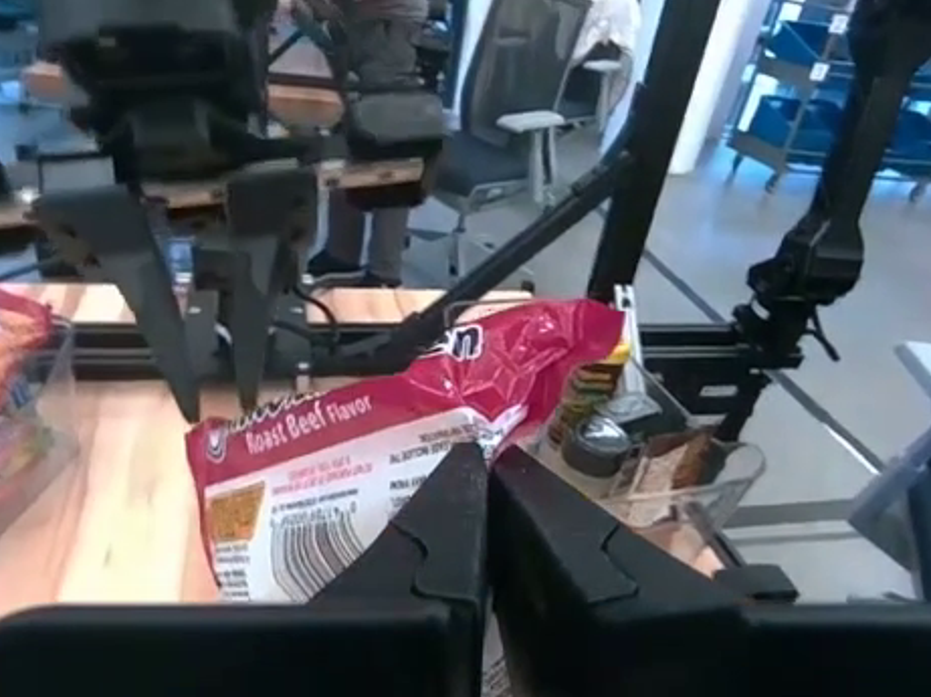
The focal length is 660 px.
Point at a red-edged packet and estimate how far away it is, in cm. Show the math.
Pixel: (320, 461)
Opposite edges: (201, 530), (561, 395)
Span in the image = √((561 − 201)² + (530 − 395)²) = 384 px
Actual span ≈ 7.6 cm
Distance = focal length × actual span ÷ span in the image = 660 × 7.6 ÷ 384 = 13.1 cm
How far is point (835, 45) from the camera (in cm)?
373.3
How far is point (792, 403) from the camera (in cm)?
228.9
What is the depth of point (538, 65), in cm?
265.6
